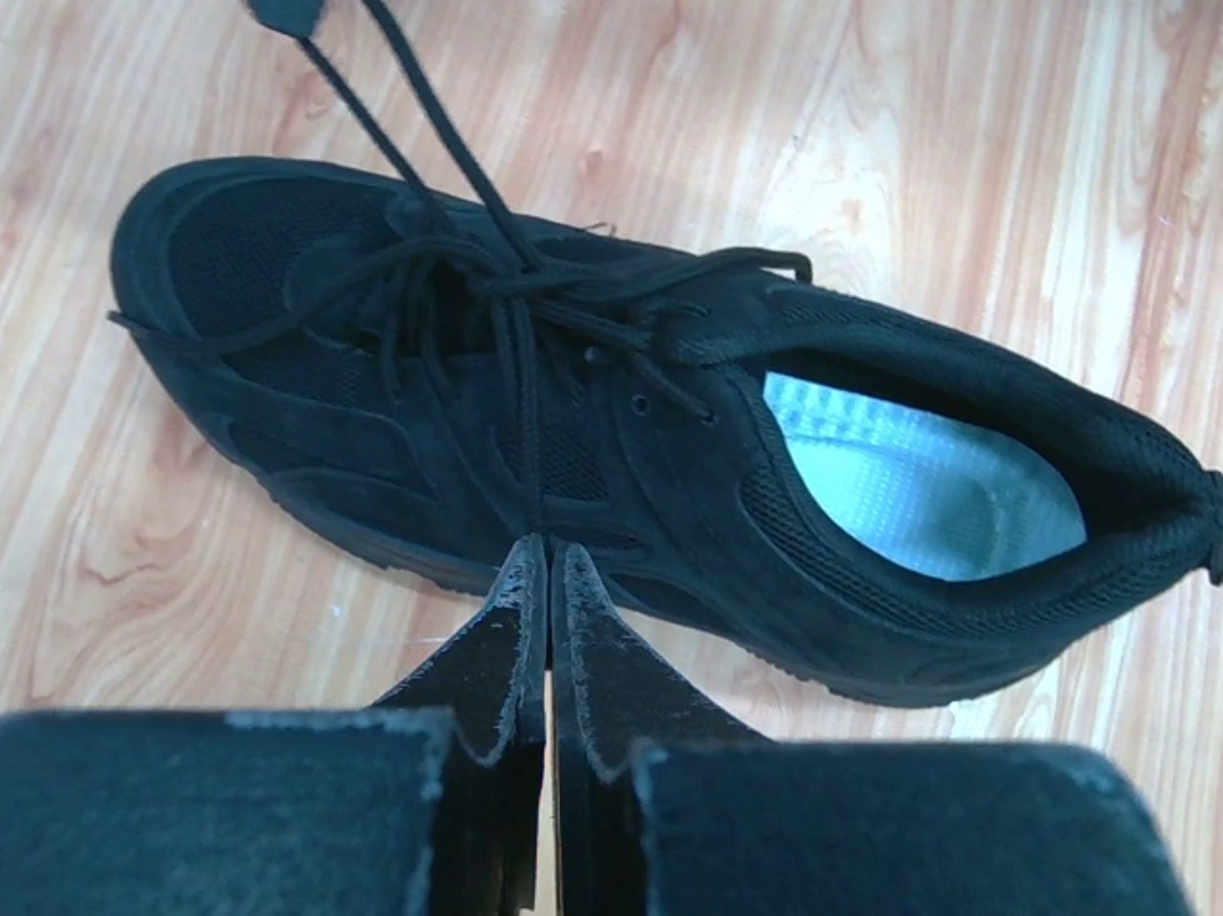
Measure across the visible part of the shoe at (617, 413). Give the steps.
Physical size ≈ 24.3 cm
Opposite edges: (172, 169), (1056, 654)
Apparent size = √((1056 − 172)² + (654 − 169)²) = 1008 px
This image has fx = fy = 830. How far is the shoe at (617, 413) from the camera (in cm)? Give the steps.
Distance from the camera = focal length × physical size ÷ apparent size = 830 × 24.3 ÷ 1008 = 20.0 cm
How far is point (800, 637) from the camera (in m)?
0.190
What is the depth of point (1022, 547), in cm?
20.9
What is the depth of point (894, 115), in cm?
29.1
